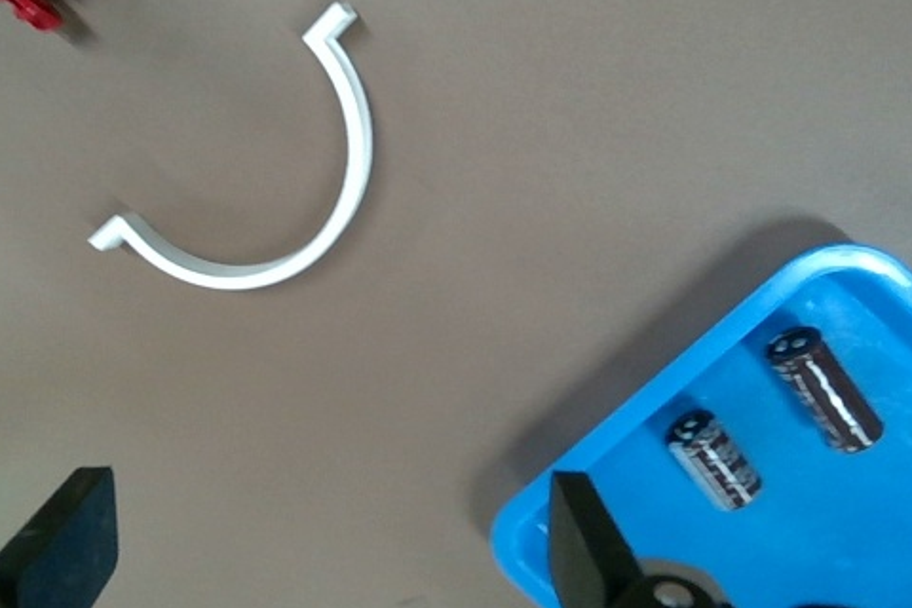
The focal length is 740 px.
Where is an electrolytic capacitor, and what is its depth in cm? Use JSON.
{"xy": [800, 356], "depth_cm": 36.4}
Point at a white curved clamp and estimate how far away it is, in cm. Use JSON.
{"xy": [130, 228], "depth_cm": 41.8}
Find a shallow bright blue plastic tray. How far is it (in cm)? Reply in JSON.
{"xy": [873, 529], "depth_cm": 40.6}
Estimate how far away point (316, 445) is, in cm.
45.7
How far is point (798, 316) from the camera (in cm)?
38.5
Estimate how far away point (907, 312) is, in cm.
35.3
